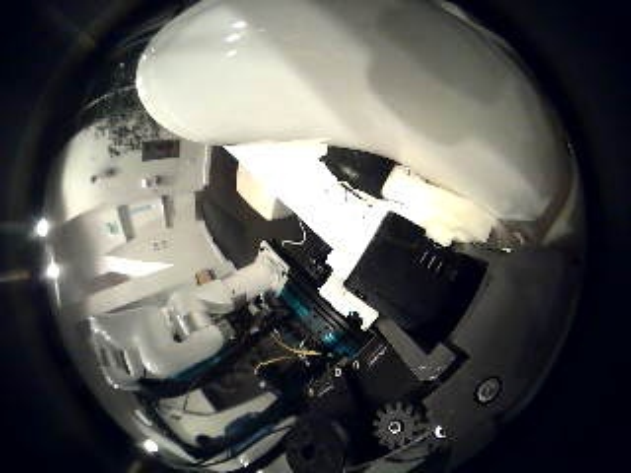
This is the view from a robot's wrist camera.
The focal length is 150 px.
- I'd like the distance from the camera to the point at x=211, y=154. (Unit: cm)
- 216.7cm.
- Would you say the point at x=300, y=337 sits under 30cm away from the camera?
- Nope.
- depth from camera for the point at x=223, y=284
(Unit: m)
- 0.338m.
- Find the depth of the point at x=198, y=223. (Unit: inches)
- 107.4in.
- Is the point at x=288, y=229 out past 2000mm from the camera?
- Nope.
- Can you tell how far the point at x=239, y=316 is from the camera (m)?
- 0.503m.
